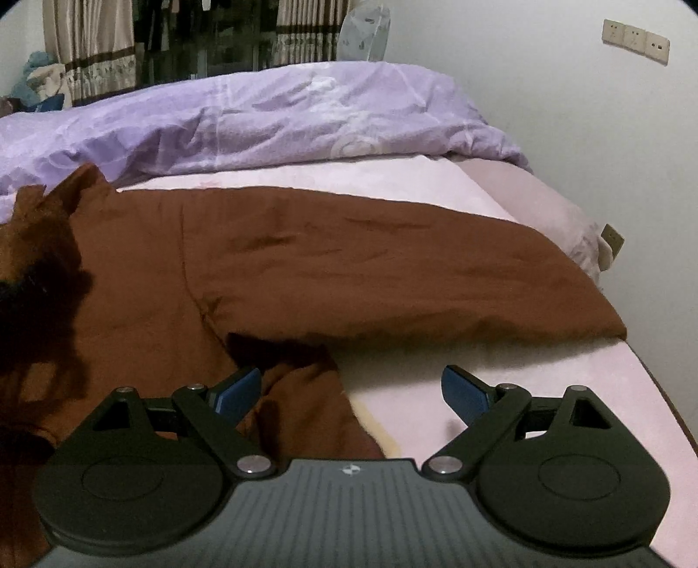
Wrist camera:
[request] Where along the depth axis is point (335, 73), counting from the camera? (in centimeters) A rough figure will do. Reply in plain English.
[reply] Point (335, 73) sits 57 centimeters from the camera.
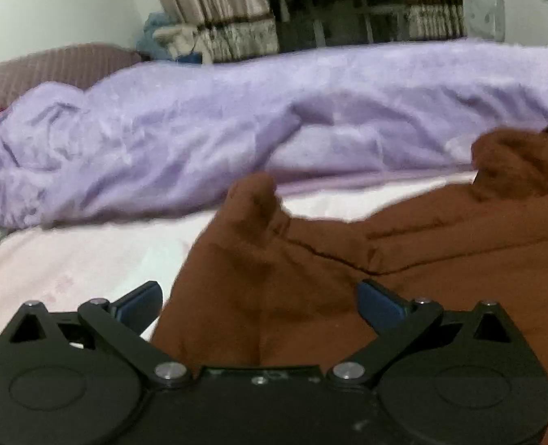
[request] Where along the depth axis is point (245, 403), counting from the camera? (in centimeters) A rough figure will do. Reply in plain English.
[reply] Point (245, 403) sits 5 centimeters from the camera.
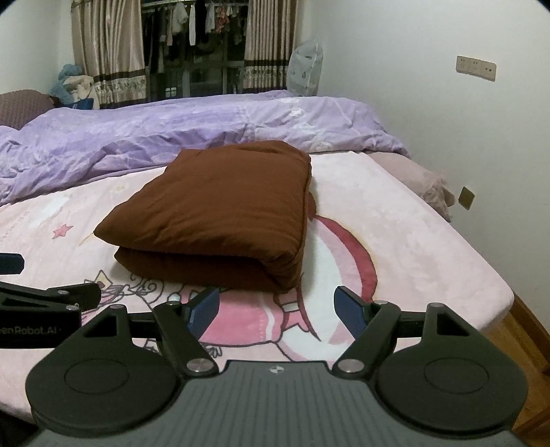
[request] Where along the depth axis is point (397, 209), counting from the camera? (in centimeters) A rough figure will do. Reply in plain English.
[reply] Point (397, 209) sits 48 centimeters from the camera.
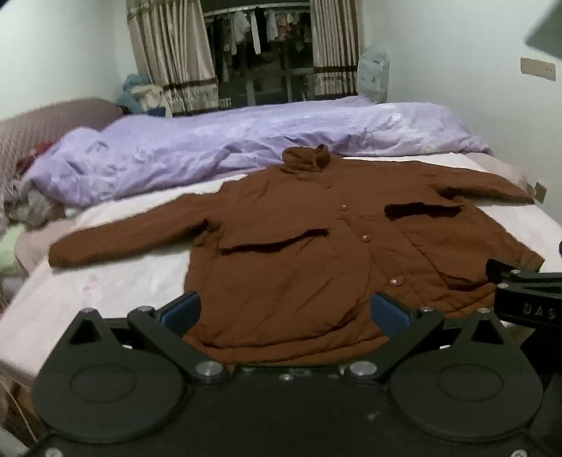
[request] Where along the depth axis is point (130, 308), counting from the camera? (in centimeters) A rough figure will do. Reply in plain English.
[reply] Point (130, 308) sits 33 centimeters from the camera.
